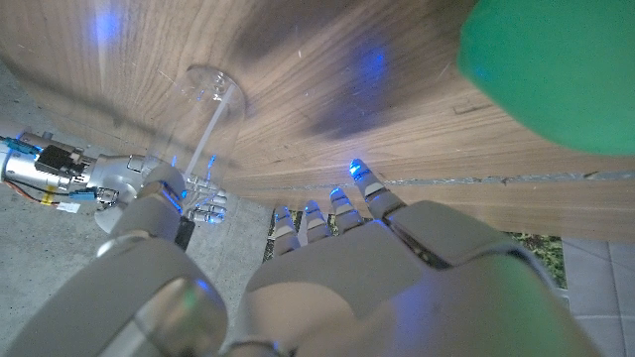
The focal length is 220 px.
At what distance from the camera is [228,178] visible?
65.5 cm

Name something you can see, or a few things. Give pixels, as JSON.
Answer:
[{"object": "green ball", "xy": [551, 68]}]

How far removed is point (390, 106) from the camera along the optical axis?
0.19 metres

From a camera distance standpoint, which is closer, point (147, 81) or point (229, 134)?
point (229, 134)

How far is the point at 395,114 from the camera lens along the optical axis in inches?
7.62

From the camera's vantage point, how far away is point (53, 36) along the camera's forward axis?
21.8 cm

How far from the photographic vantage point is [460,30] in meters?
0.12

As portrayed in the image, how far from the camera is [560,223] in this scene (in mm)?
324

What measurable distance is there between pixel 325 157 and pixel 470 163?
0.17m

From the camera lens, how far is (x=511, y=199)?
0.29 meters

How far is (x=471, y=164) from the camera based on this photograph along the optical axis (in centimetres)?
23.8

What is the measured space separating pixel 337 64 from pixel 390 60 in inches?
1.42

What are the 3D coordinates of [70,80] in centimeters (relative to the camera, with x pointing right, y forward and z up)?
(-33.0, 30.4, 12.9)

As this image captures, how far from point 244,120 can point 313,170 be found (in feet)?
0.48

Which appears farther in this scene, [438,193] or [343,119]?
[438,193]

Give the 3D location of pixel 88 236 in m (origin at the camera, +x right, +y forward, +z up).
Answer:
(-0.674, 0.670, -0.147)

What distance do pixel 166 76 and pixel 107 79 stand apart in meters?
0.11

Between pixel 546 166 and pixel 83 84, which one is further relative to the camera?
pixel 83 84
